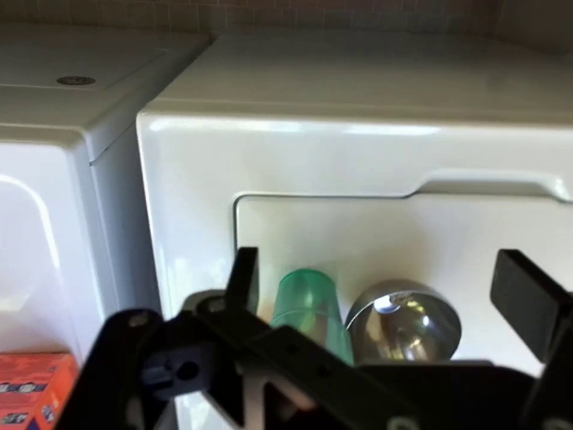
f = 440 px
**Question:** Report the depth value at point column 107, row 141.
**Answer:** It's roughly 0.48 metres from the lens.

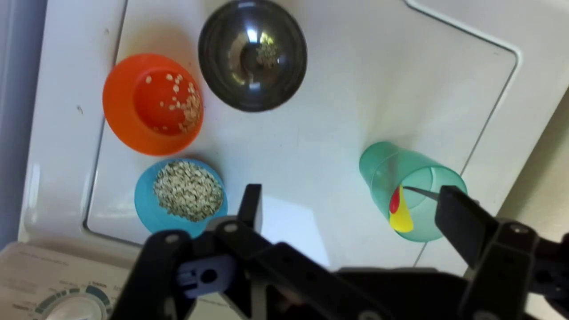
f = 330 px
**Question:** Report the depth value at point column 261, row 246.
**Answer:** It's roughly 0.10 metres from the lens.

